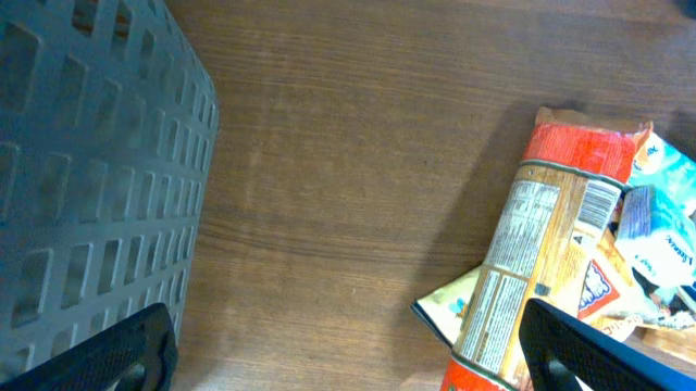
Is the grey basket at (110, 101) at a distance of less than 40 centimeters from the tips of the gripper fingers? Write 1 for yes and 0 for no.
1

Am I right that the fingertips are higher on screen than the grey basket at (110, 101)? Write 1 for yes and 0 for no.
0

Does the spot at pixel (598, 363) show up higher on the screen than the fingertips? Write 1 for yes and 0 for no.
0

